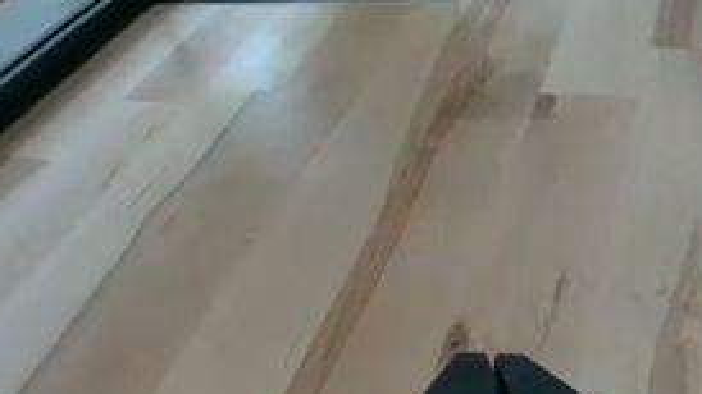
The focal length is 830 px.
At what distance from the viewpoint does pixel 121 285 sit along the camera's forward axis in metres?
0.32

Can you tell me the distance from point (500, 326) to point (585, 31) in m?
0.21

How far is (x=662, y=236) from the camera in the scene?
28.3 centimetres

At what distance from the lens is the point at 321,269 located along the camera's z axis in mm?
306

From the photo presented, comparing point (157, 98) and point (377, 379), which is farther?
point (157, 98)

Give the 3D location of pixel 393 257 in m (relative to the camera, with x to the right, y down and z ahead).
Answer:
(0.016, 0.022, 0.303)

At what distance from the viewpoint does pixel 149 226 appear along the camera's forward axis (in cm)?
35.1

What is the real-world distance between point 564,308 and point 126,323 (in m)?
0.16

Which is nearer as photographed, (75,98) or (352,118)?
(352,118)

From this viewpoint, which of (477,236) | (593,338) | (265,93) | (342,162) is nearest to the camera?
(593,338)

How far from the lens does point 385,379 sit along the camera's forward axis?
257 millimetres

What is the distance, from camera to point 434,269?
0.29 metres

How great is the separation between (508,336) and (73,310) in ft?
0.54

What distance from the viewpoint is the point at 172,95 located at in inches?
17.46

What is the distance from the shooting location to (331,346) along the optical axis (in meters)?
0.27

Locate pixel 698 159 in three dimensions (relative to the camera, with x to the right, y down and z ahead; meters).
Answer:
(0.135, -0.014, 0.313)

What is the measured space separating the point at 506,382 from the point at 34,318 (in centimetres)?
26.3

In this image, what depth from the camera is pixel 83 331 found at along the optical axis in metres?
0.31

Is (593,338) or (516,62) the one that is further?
(516,62)

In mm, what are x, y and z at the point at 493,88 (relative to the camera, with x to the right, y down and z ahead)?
(67, -50, 387)

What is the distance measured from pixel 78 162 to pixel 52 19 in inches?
5.98

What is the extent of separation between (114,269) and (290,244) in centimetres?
7.1

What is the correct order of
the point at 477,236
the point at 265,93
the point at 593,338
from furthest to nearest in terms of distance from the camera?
the point at 265,93, the point at 477,236, the point at 593,338
